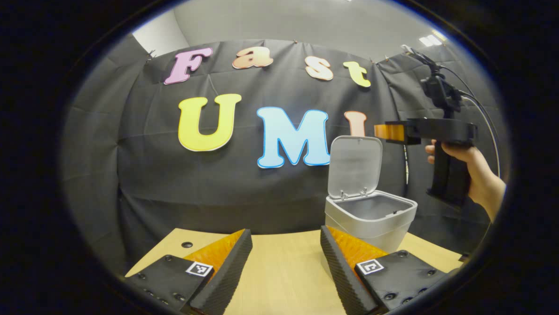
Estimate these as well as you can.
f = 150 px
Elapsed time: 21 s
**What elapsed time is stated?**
21 seconds.

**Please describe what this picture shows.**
A wide-angle view shows an open gripper in front of a light wooden table bearing a grey container with its lid raised, while a hand at the right holds a black device and colourful letters hang on a dark curtain behind.

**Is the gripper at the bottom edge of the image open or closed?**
The gripper is open.

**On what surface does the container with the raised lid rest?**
A light wooden table.

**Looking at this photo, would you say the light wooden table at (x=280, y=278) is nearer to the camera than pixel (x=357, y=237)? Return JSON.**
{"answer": false}

